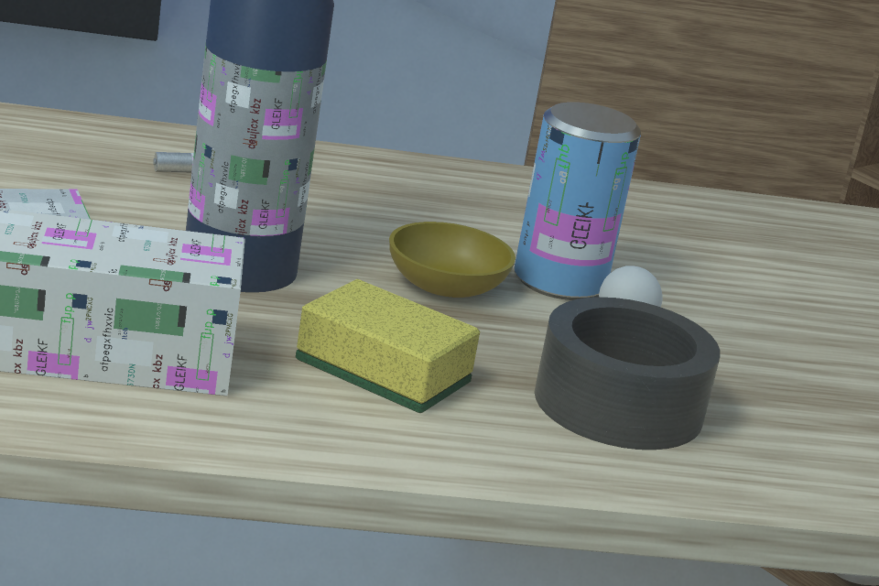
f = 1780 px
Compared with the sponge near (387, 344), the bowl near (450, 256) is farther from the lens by 19.7 cm.
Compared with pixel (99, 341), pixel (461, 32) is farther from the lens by 374.4 cm.
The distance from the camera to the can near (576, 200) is 118.0 cm.
